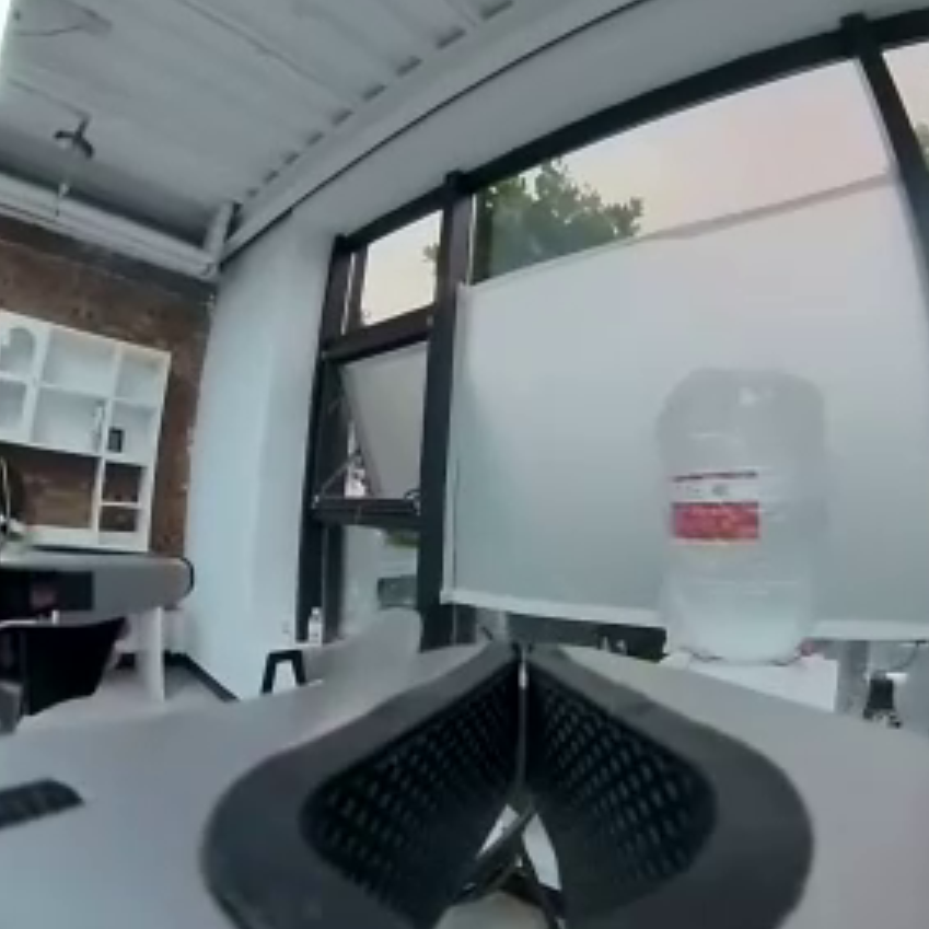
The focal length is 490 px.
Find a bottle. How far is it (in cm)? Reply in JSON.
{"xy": [740, 434], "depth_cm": 69.1}
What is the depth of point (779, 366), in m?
1.255
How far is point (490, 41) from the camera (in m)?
1.567
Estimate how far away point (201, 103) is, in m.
1.874
